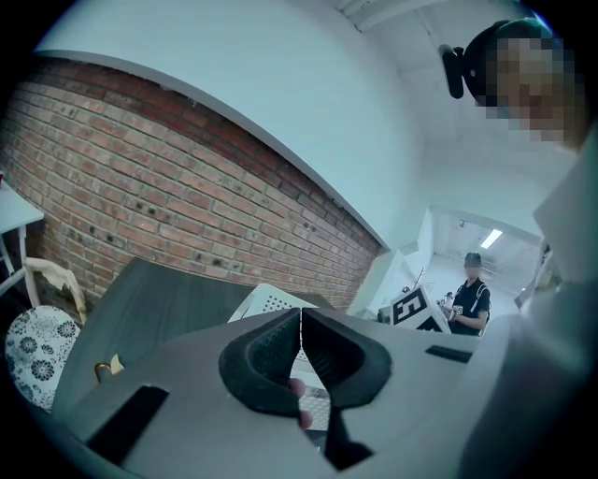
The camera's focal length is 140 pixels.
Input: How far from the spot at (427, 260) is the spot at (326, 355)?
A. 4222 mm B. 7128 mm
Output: A
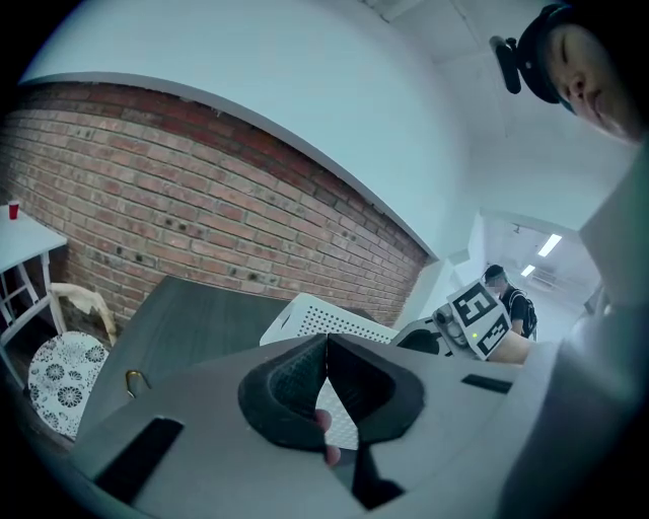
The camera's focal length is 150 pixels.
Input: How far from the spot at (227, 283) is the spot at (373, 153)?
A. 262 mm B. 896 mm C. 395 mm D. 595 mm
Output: B
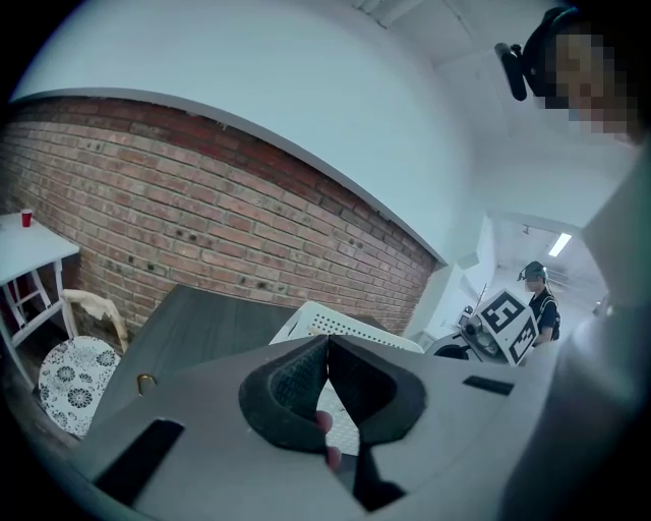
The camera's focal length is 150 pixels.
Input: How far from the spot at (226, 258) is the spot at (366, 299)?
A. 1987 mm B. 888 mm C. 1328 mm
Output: B
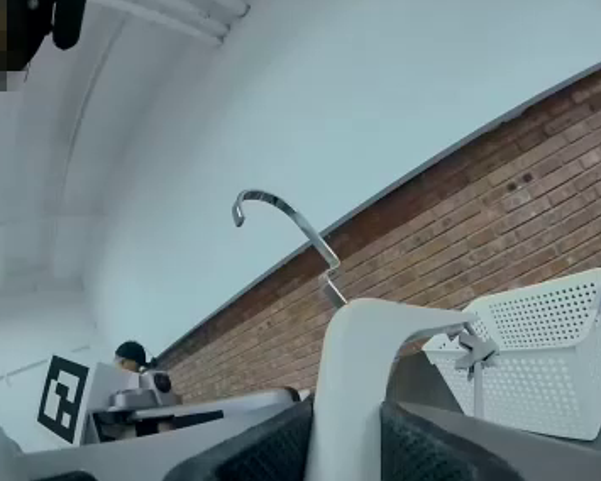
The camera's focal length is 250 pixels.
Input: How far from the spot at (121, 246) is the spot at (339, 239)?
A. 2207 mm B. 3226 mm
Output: A
